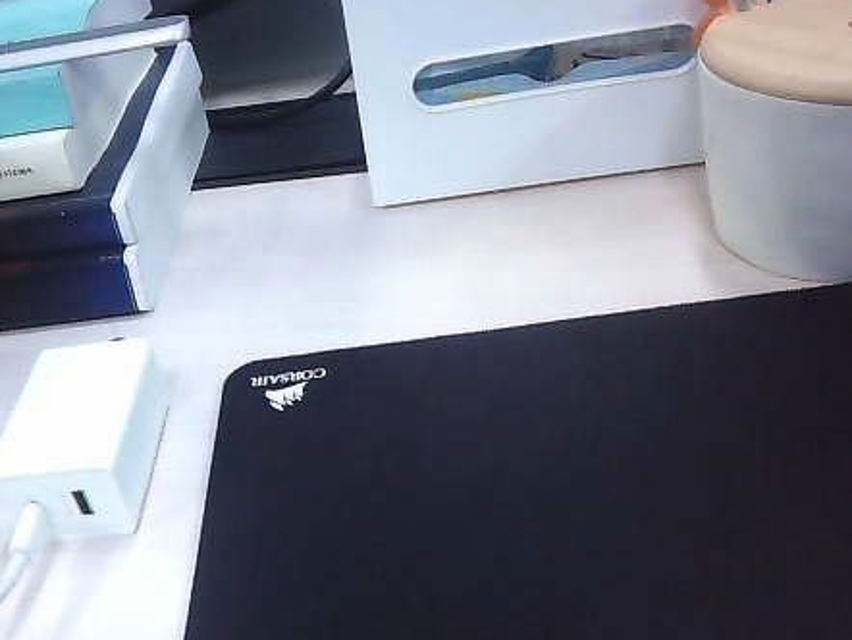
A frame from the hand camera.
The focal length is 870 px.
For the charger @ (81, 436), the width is 5.1 cm.
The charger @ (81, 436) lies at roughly 28.7 cm from the camera.
